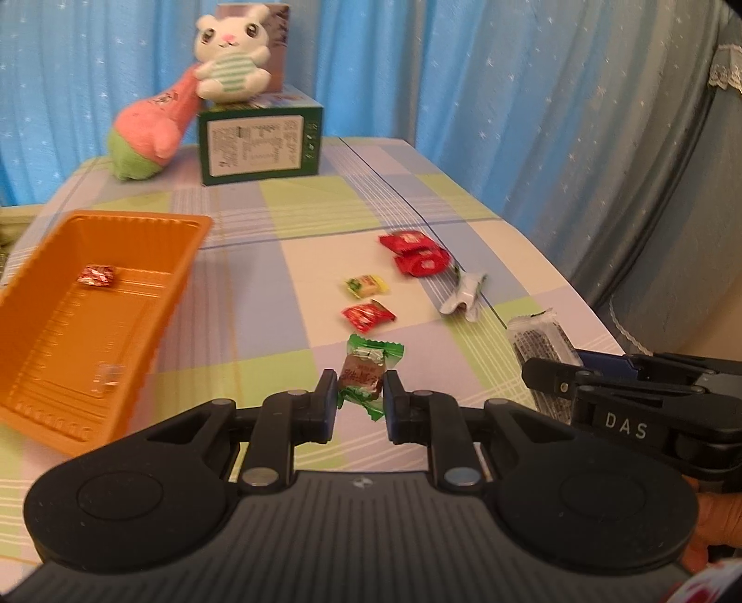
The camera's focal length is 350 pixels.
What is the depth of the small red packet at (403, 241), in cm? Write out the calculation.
Actual span ≈ 5.8 cm
Edges: (384, 245), (429, 237)
Span in pixels = √((429 − 384)² + (245 − 237)²) = 46 px
Depth = focal length × actual span / span in pixels = 350 × 5.8 / 46 = 44.1 cm
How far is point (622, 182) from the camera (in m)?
0.86
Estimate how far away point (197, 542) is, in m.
0.04
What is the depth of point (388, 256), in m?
0.44
